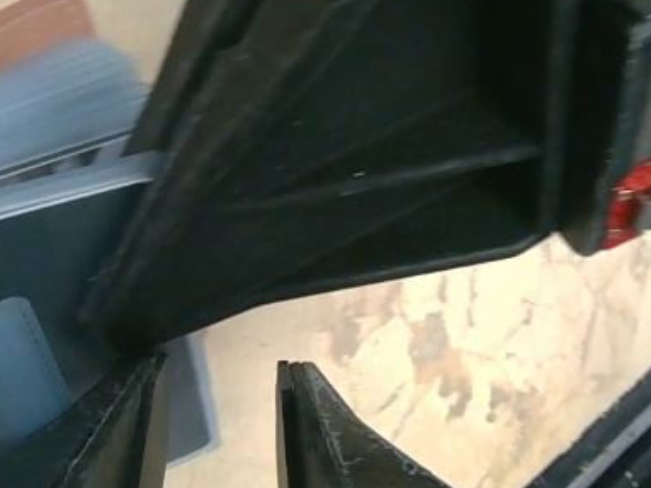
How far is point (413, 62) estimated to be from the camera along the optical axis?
105 millimetres

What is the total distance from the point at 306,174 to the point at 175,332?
0.039 metres

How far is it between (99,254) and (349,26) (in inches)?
2.24

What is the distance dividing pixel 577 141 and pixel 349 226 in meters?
0.038

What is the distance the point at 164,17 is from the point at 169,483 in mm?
133

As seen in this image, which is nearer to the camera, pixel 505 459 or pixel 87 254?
pixel 87 254

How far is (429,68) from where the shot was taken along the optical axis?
107 millimetres

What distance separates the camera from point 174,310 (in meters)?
0.125

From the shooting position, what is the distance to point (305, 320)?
24.2 cm

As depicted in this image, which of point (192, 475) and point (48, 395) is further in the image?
point (192, 475)

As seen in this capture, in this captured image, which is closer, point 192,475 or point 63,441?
point 63,441

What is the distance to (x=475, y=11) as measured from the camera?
10.3 centimetres

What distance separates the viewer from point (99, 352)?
0.131m

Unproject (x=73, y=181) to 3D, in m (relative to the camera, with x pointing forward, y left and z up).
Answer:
(0.112, 0.040, 0.010)

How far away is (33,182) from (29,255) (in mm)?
12

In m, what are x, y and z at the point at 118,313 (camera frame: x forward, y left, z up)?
(0.122, 0.036, -0.012)

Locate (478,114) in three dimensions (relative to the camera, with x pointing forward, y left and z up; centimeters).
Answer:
(11.3, -2.3, 1.9)

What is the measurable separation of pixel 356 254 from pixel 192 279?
0.029 m

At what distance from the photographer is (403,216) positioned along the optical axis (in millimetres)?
129

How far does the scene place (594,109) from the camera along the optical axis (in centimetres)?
10.0

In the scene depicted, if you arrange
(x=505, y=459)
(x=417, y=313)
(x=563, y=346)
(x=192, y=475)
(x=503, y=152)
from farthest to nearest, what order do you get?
(x=563, y=346) > (x=505, y=459) > (x=417, y=313) > (x=192, y=475) > (x=503, y=152)

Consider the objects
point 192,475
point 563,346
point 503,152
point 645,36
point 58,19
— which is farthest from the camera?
point 563,346

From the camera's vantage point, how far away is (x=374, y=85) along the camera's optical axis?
0.106 metres
